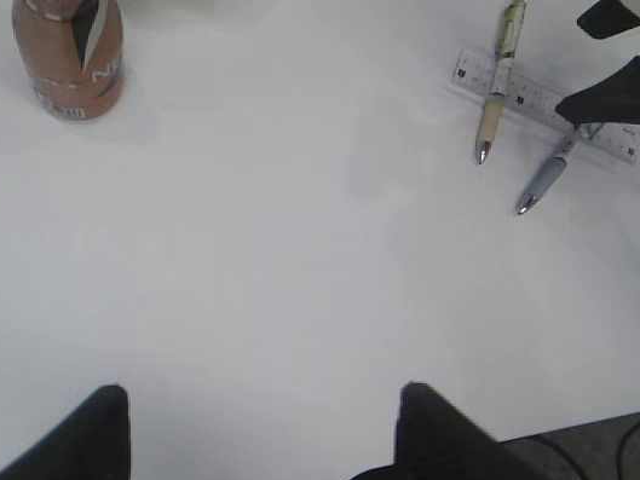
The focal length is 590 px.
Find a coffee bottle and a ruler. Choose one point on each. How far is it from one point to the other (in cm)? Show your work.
Coffee bottle: pixel (68, 39), depth: about 29.9 cm
Ruler: pixel (531, 99), depth: about 47.2 cm
Difference across the image: about 31.1 cm
Depth difference = 47.2 - 29.9 = 17.3 cm
Total distance = sqrt(difference across the image^2 + depth difference^2) = sqrt(31.1^2 + 17.3^2) = 35.6 cm
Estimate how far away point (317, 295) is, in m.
0.410
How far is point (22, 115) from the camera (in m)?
0.383
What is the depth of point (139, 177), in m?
0.394
